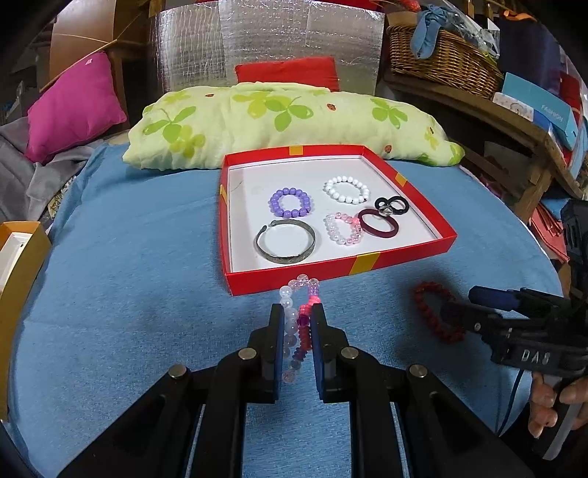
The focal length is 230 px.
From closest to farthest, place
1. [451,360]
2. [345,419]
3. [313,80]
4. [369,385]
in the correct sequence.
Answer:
[369,385] → [345,419] → [451,360] → [313,80]

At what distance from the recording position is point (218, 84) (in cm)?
72.8

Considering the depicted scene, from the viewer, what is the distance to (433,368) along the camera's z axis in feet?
0.483

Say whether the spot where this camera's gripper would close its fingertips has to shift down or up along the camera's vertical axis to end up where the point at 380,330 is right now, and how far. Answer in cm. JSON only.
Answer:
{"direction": "down", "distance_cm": 3.2}

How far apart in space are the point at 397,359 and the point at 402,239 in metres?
0.147

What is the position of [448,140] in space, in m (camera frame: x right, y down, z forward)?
(0.502, -0.365, 0.542)

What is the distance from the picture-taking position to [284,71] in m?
0.683

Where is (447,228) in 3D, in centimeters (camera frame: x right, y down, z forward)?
(19.5, -3.0, 23.9)

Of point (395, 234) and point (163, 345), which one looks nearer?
point (163, 345)

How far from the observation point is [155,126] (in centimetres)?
31.9

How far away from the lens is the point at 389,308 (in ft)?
0.621

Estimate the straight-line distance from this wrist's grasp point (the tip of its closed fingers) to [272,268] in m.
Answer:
0.058

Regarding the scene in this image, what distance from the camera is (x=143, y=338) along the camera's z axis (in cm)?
15.7

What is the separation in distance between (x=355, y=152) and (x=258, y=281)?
338 mm

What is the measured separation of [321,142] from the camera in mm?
389

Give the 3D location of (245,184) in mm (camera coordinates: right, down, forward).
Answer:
(-73, -102, 324)

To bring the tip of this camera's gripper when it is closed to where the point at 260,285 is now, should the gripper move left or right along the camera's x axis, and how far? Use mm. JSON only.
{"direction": "left", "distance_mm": 29}

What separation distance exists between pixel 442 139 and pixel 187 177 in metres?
0.615

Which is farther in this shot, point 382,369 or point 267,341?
point 267,341

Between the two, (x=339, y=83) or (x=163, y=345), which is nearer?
(x=163, y=345)

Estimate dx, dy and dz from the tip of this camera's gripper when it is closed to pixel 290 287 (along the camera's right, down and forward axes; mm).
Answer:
(-2, -13, 7)

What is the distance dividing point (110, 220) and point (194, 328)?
26.3 cm

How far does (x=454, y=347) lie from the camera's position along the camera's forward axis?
15.8 cm

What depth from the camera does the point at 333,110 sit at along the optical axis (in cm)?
36.9

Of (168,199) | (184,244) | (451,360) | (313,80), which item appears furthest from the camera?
(313,80)

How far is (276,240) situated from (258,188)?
11.6cm

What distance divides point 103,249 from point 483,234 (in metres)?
0.584
